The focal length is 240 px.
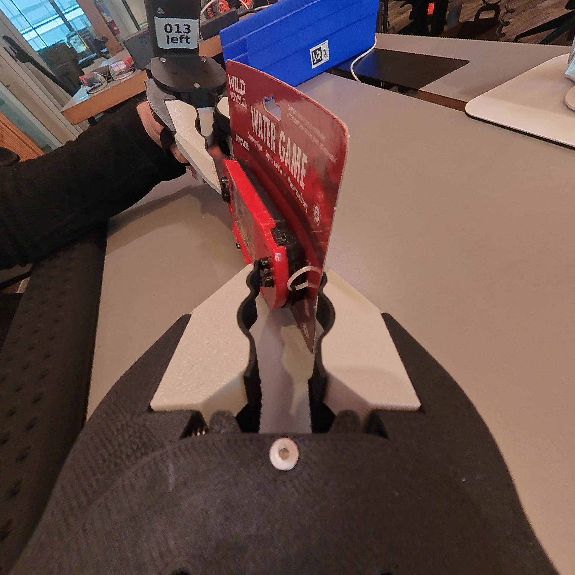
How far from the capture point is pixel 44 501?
159 mm

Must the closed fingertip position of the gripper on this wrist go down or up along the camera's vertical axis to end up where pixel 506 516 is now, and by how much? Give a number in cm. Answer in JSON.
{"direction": "down", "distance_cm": 5.7}

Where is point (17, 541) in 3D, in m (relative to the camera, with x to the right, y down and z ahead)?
(-0.163, 0.153, 0.145)

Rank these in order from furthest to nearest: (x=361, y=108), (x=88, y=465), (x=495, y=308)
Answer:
(x=361, y=108) > (x=495, y=308) > (x=88, y=465)

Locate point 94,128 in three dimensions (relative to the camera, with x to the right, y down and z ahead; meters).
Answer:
(-0.251, -0.206, 0.313)

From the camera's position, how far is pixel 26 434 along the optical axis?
0.610ft

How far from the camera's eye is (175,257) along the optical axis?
0.973ft

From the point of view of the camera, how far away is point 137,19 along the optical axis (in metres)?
4.173

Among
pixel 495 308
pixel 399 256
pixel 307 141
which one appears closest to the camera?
pixel 307 141

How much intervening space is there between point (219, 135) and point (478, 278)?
0.936 feet

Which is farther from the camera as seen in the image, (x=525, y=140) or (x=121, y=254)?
(x=121, y=254)

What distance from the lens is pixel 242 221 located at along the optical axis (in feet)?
0.597

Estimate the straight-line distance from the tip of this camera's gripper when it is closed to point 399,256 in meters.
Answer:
0.113

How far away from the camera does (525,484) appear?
0.117 metres

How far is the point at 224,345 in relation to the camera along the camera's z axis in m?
0.079

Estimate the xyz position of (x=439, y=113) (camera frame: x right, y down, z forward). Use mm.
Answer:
(197, -225, 312)

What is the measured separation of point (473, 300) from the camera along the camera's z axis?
0.171 metres

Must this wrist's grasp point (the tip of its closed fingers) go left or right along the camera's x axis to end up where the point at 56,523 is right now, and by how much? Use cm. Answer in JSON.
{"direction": "left", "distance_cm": 4.2}

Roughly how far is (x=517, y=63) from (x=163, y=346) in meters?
0.541

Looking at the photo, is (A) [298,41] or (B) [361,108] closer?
(B) [361,108]

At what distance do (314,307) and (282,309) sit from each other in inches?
3.37

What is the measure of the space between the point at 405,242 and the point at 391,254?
0.058 ft

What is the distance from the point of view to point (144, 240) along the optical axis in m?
0.339

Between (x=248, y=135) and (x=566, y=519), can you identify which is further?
(x=248, y=135)

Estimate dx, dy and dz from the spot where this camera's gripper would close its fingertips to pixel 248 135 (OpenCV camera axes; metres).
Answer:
(-0.029, -0.097, 0.025)

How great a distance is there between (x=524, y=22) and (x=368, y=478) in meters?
3.663

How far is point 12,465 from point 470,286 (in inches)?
14.09
